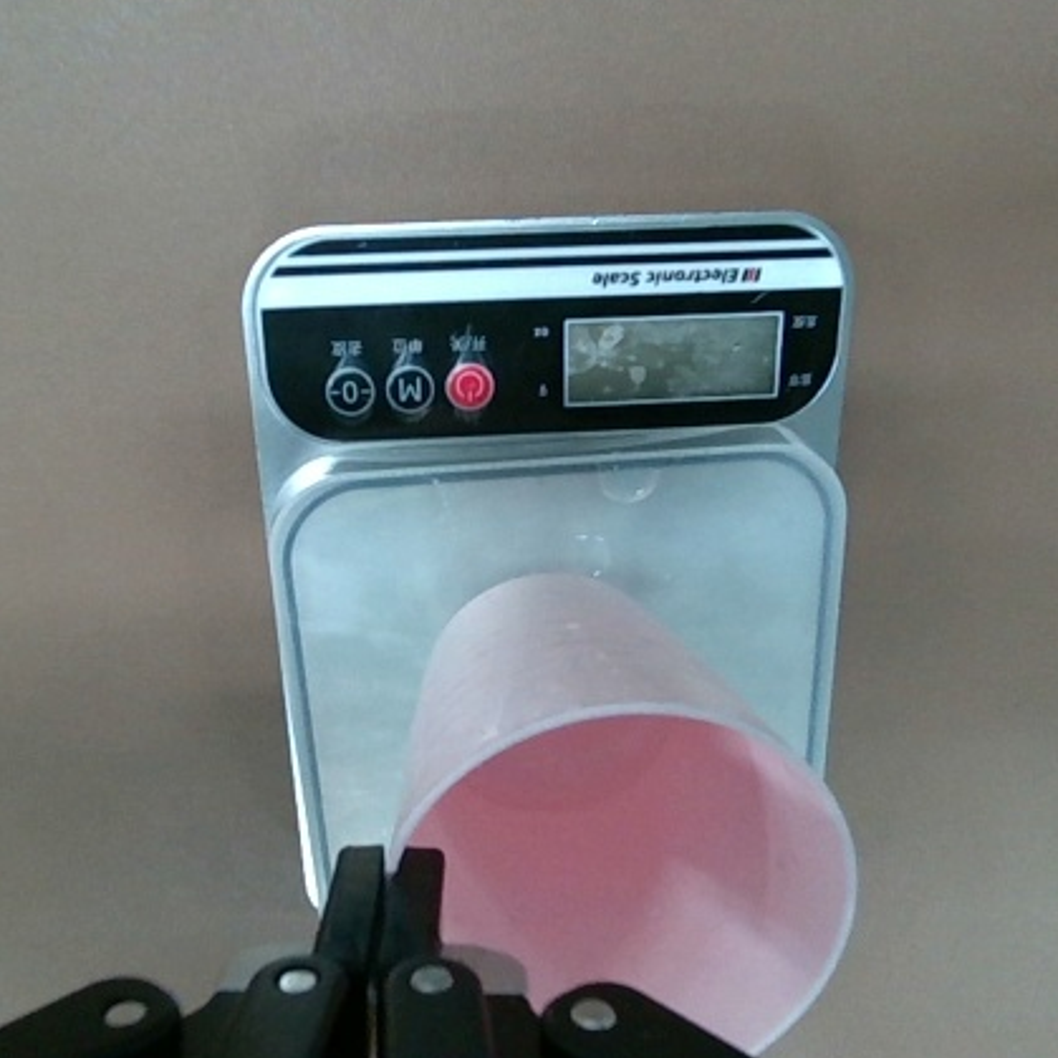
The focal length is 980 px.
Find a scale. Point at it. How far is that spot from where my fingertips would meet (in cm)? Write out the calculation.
Where the fingertips would meet: at (388, 908), depth ≈ 16.4 cm
Scale: at (496, 402), depth ≈ 24.2 cm
Forward = object depth - fingertip depth = 24.2 - 16.4 = 7.8 cm
Right of the fingertips ≈ 2.2 cm
Down from the fingertips ≈ -9.6 cm
Straight-line distance = sqrt(forward^2 + right^2 + down^2) = sqrt(7.8^2 + 2.2^2 + (-9.6)^2) = 12.6 cm
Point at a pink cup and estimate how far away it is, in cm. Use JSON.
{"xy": [635, 837], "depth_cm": 22.2}
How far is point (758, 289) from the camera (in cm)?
23.7
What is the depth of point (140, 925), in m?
0.313
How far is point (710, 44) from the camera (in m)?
0.235
